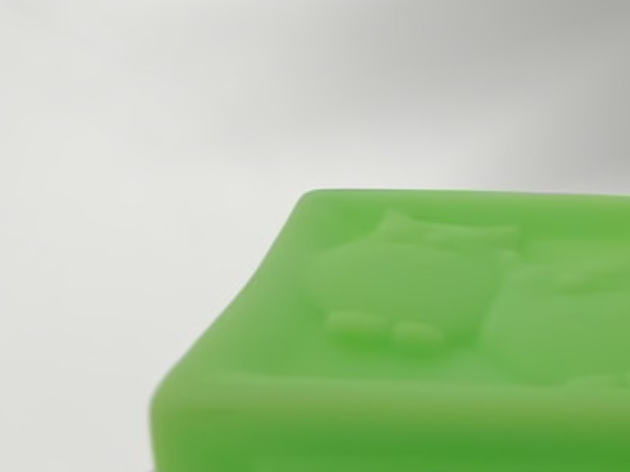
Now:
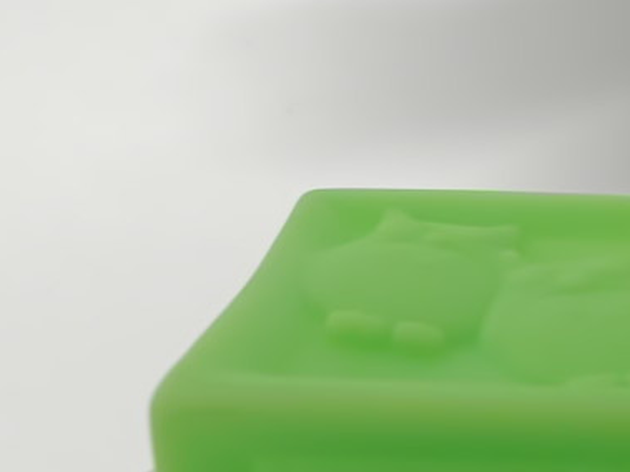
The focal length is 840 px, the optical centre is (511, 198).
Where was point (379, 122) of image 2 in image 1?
out of view
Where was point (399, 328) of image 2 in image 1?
moved
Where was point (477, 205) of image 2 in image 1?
moved
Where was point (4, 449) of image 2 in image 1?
hidden
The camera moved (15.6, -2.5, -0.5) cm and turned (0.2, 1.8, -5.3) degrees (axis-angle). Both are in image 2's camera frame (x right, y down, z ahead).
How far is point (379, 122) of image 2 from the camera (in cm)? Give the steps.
Same point in image 1: out of view, so can't triangulate
Depth ≈ 22.6 cm
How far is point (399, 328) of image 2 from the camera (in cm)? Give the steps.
Same point in image 1: it moved, so can't triangulate
Depth ≈ 8.1 cm
